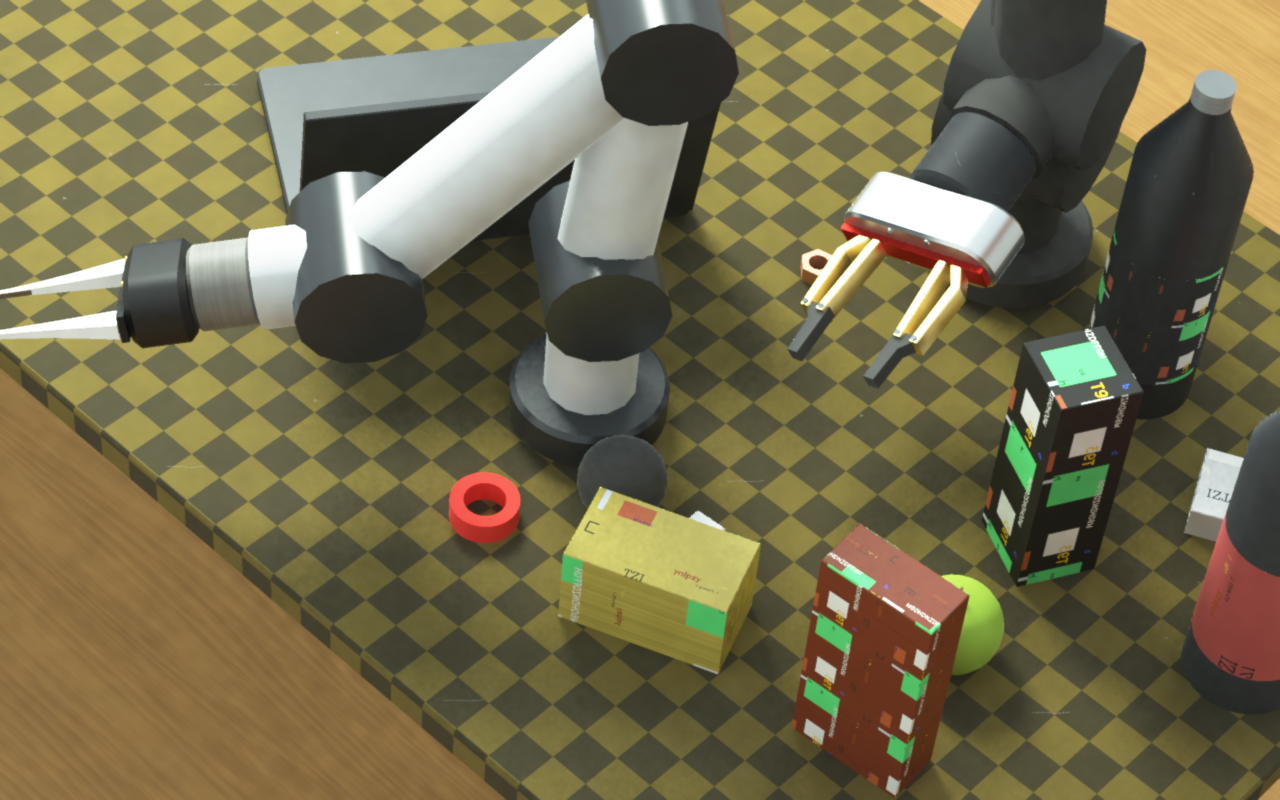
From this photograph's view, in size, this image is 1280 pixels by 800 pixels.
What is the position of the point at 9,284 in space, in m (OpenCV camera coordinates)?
(-0.491, -0.090, 2.451)

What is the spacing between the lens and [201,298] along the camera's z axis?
7.232 feet

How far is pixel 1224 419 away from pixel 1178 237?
21.3 cm

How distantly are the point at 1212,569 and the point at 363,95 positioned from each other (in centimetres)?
83.5

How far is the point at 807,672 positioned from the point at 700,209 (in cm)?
52.6

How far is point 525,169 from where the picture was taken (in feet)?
7.04

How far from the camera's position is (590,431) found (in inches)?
92.30

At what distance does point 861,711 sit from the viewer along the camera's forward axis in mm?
2149

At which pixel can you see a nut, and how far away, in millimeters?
(811, 262), 2518 millimeters

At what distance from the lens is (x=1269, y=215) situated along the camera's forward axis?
11.763 feet

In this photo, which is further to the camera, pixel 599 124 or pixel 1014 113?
pixel 1014 113

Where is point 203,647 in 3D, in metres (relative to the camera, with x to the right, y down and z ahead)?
(-0.427, 0.242, 3.076)

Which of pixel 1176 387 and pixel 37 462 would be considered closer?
pixel 1176 387

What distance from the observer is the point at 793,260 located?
2.53 m

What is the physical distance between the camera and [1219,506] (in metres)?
2.35

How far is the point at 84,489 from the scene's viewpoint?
3.20 meters

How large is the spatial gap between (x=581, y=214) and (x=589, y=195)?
0.070ft

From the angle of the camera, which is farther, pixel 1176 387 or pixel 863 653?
pixel 1176 387
